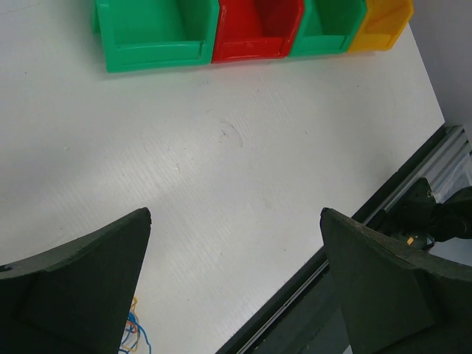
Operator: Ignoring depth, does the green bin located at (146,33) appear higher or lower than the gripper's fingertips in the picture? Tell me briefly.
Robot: In the picture, the green bin located at (146,33) appears higher than the gripper's fingertips.
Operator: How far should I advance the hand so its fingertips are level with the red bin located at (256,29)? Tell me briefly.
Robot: Around 347 millimeters to go.
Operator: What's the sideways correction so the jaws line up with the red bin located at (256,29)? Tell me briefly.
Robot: Close to 27 millimeters to the right.
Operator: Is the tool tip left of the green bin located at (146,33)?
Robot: no
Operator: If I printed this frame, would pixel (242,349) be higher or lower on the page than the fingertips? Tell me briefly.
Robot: In the frame, pixel (242,349) appears lower than the fingertips.
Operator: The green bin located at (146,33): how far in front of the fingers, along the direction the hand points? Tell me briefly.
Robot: About 270 millimeters along the axis.
